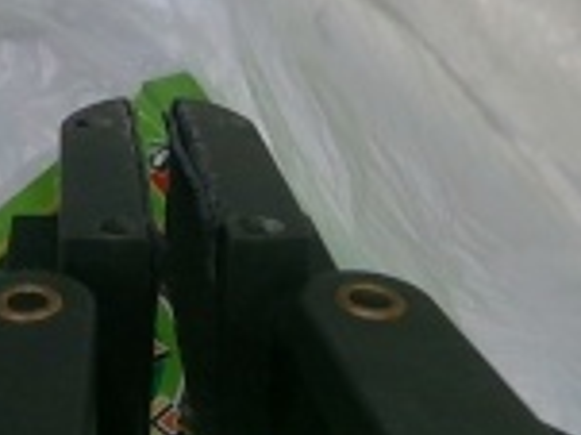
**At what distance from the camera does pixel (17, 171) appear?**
Roughly 258 millimetres.

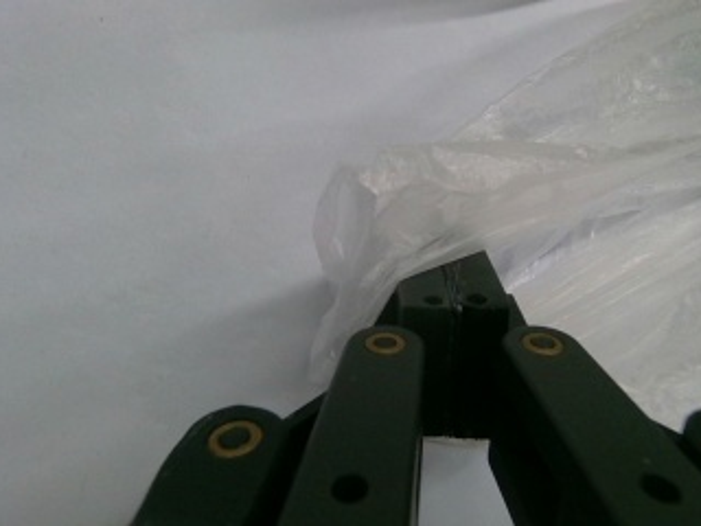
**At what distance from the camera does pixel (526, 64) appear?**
Roughly 135 millimetres.

